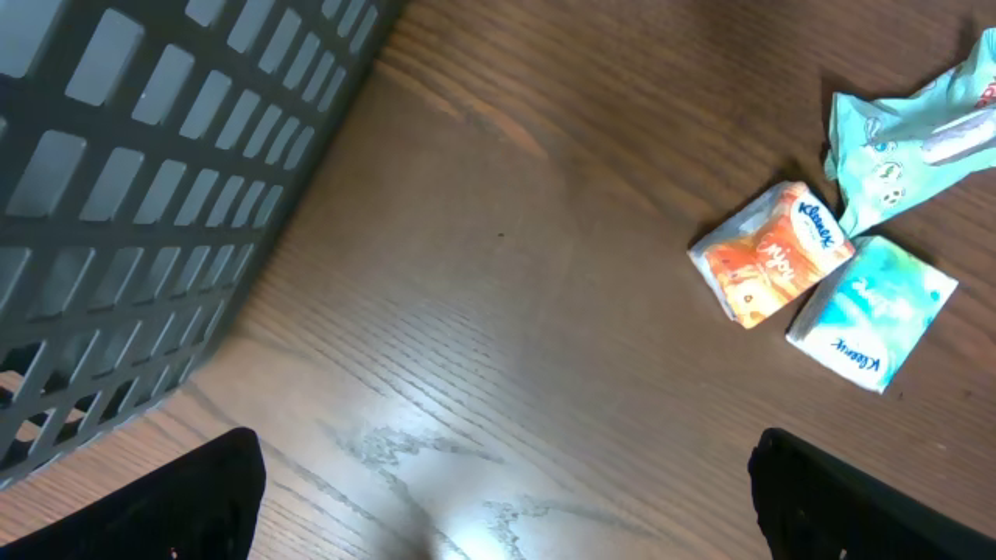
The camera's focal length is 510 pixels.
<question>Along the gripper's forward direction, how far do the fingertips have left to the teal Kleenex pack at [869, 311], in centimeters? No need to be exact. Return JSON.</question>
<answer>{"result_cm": 17}</answer>
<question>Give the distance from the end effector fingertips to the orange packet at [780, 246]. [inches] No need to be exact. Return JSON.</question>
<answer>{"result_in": 9}</answer>
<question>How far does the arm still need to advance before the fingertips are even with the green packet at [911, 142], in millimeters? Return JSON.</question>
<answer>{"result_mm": 197}</answer>
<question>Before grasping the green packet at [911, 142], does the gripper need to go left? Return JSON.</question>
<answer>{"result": false}</answer>
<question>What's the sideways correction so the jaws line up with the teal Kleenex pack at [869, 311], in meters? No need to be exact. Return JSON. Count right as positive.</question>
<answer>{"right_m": 0.20}</answer>
